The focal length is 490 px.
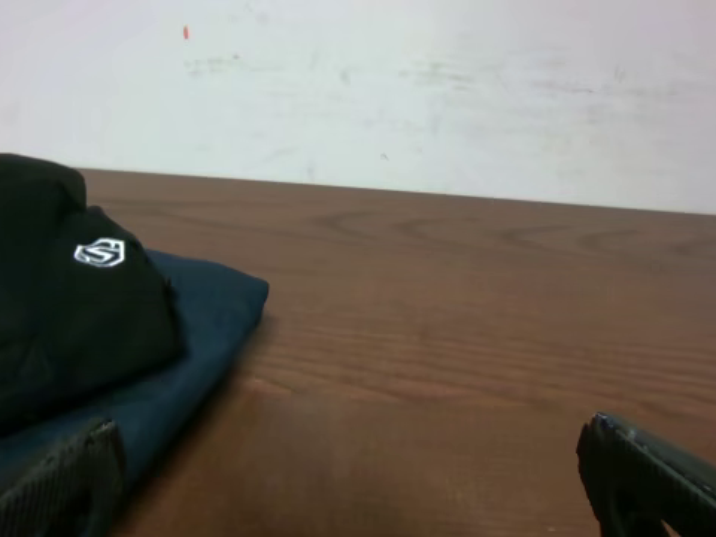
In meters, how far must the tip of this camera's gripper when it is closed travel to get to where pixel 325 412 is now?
0.221

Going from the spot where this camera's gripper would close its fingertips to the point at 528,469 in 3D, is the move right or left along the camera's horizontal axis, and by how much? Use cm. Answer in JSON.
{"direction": "right", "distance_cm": 10.2}

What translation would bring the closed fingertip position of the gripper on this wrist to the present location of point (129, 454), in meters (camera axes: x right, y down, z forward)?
(-0.100, 0.048, 0.117)

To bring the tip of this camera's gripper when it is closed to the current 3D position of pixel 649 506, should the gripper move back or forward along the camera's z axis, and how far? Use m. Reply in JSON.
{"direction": "back", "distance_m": 0.019}

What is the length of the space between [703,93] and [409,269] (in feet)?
1.306

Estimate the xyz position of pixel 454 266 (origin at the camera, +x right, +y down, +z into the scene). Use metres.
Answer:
(0.093, -0.002, 0.468)

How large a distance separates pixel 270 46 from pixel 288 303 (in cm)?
30.6

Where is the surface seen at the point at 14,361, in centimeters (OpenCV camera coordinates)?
(-13.4, 3.6, 18.6)

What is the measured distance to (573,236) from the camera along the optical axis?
1.783 feet

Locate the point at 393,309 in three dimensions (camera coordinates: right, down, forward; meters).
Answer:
(0.029, 0.034, 0.405)

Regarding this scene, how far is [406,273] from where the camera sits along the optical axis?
1.483 feet

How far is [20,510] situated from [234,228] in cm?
44.8

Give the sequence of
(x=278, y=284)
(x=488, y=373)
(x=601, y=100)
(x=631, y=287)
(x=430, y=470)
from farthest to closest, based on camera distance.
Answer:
(x=601, y=100) > (x=631, y=287) > (x=278, y=284) > (x=488, y=373) > (x=430, y=470)

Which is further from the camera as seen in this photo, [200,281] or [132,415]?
[200,281]

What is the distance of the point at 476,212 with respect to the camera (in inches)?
22.60

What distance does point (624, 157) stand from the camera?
0.579 meters

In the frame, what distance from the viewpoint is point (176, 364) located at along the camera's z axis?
250mm

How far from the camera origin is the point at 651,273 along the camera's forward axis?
0.486 meters

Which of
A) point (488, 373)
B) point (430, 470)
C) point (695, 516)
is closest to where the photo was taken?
point (695, 516)

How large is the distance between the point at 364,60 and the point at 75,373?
448 mm

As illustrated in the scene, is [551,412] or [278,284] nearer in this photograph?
[551,412]

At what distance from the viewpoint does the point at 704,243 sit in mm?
555

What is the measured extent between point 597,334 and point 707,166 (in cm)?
34.3

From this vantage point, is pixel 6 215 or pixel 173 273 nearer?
pixel 6 215

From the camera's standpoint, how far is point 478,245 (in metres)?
0.510

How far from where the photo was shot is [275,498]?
0.838 ft

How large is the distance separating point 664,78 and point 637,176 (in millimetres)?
114
